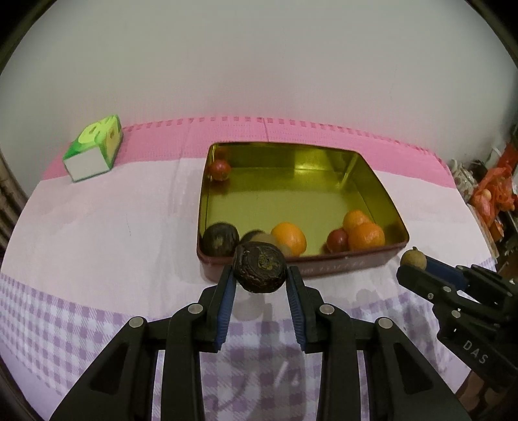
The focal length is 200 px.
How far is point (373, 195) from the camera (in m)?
0.258
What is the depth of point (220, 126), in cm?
37.5
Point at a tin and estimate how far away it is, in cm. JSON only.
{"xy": [366, 259], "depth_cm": 18.7}
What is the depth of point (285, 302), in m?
0.185
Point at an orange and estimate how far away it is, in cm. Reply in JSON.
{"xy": [289, 238], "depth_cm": 19.4}
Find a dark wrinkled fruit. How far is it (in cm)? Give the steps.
Position in the image: (260, 271)
Opposite edges: (232, 267), (287, 267)
Apparent size = 287 - 232 = 55 px
Physical size ≈ 3.1 cm
Distance from the camera = focal length × physical size / apparent size = 200 × 3.1 / 55 = 11.3 cm
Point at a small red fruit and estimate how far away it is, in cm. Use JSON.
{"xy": [337, 240], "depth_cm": 20.8}
